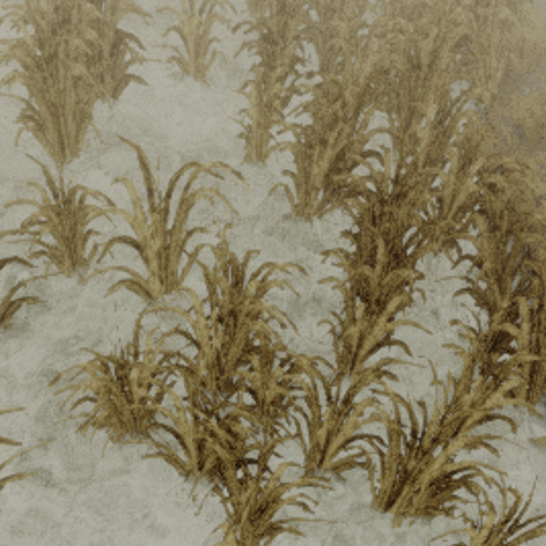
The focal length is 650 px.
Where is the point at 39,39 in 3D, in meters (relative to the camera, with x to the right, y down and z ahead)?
(-1.93, -2.01, 6.13)

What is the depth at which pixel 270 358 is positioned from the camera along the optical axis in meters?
4.55

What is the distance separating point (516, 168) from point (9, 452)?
501 centimetres

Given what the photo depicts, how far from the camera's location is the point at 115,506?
5.02 metres

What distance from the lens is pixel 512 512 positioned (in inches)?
142

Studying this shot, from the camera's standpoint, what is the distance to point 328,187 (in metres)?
6.94

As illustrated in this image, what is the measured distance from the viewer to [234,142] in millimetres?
7892

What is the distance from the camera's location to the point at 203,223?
22.9 feet

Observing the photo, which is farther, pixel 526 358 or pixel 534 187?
pixel 534 187

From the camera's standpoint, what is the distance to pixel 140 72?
860cm

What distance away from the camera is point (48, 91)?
6403 mm

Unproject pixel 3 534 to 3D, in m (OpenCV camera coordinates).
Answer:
(-1.78, 1.79, 4.87)

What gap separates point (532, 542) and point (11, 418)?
13.7 ft

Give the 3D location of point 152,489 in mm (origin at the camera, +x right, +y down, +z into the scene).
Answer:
(-847, 1622, 5114)

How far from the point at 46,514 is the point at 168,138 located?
14.3ft

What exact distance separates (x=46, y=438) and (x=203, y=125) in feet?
13.6

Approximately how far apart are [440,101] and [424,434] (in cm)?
330

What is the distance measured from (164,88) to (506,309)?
5243 millimetres

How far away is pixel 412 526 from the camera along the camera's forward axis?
499cm
